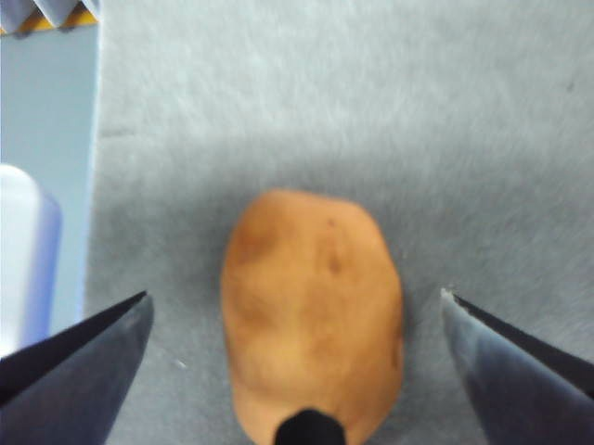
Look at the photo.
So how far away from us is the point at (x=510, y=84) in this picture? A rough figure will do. 9 inches
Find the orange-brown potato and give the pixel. (x=306, y=269)
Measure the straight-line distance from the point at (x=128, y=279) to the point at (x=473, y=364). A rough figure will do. 6 inches
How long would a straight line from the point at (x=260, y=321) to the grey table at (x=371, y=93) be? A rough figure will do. 6 inches
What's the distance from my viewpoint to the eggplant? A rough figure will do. not visible
